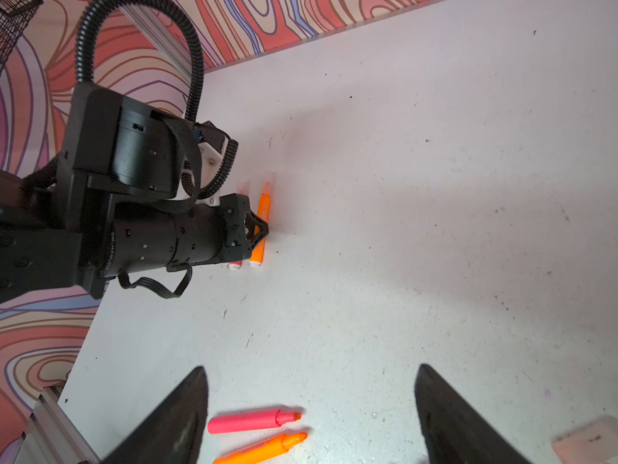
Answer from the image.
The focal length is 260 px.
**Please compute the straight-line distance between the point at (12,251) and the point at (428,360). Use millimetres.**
301 millimetres.

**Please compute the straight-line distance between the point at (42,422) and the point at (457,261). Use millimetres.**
713 millimetres.

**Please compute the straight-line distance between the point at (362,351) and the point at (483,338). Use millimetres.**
106 millimetres.

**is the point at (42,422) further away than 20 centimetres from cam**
Yep.

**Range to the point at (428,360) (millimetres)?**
235 millimetres.

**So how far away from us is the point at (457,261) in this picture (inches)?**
10 inches.

